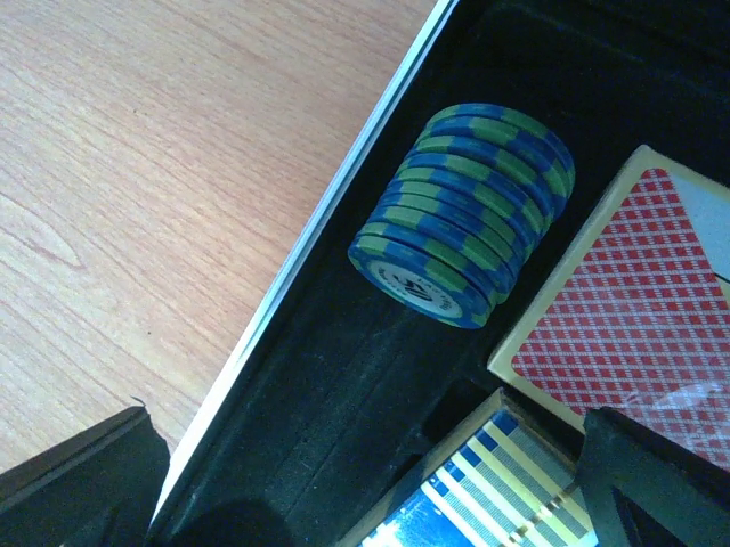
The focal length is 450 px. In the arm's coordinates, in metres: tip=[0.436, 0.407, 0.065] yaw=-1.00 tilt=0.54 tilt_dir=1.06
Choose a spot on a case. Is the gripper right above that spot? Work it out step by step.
Case: pixel (342, 388)
Spot straight below the gripper: (402, 395)
Offset right in the picture ≈ -0.019 m
Offset up in the picture ≈ 0.000 m
Picture right, in the arm's axes = (cos(yaw), sin(yaw)) = (cos(-1.00), sin(-1.00)) = (0.540, -0.841)
Picture up, in the arm's axes = (-sin(yaw), cos(yaw)) = (0.841, 0.540)
Move = offset right × picture right + offset up × picture up = -0.019 × (0.540, -0.841) + 0.000 × (0.841, 0.540) = (-0.010, 0.016) m
Goal = tip + move = (0.436, 0.407) + (-0.010, 0.016) = (0.426, 0.423) m
Length of the move = √((-0.010)² + 0.016²) = 0.019 m
Lined up (within 0.02 m)? 0.019 < 0.02, so yes
